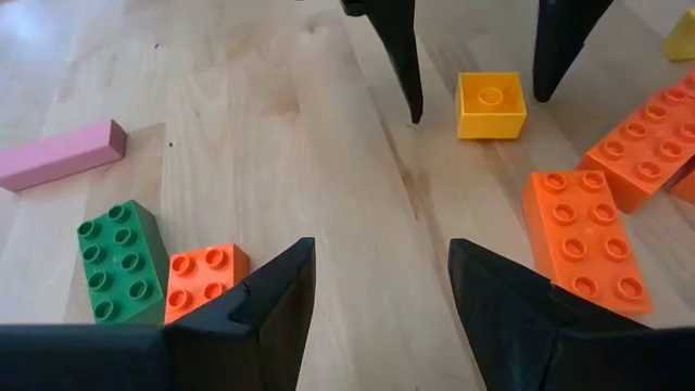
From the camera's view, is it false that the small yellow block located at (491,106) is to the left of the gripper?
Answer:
yes
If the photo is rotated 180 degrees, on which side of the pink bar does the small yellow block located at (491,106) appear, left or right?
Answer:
left
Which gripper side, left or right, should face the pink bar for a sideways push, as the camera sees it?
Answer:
left
